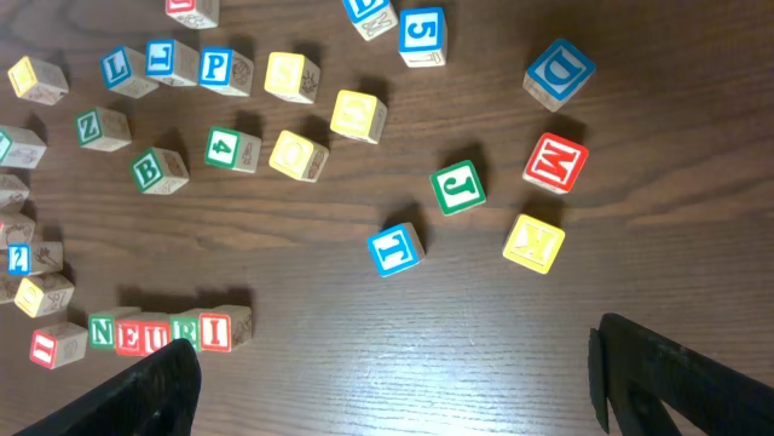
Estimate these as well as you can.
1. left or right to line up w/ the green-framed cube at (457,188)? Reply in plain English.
With the gripper as reference, the green-framed cube at (457,188) sits to the right.
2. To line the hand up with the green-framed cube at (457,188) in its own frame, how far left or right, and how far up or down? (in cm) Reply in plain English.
To center the green-framed cube at (457,188) on the tool axis, the gripper moves 4.9 centimetres to the right and 2.1 centimetres down.
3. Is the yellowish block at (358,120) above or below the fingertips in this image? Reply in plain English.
The yellowish block at (358,120) appears above the fingertips in the image.
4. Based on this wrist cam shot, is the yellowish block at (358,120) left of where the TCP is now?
yes
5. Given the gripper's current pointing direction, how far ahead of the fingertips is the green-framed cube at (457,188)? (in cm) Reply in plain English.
The approach-axis offset between the TCP and the green-framed cube at (457,188) is 17.6 centimetres.
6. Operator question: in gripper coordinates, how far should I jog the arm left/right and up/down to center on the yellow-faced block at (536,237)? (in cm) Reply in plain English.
To line the gripper up with the yellow-faced block at (536,237) in its own frame, it should move 9.7 centimetres to the right and 4.5 centimetres down.
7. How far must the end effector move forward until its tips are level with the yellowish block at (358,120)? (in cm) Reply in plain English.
The remaining forward travel before the fingers are even with the yellowish block at (358,120) is 21.3 centimetres.
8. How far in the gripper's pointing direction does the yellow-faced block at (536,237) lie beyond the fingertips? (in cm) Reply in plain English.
For the fingertips to be even with the yellow-faced block at (536,237), the arm must advance 15.1 centimetres.
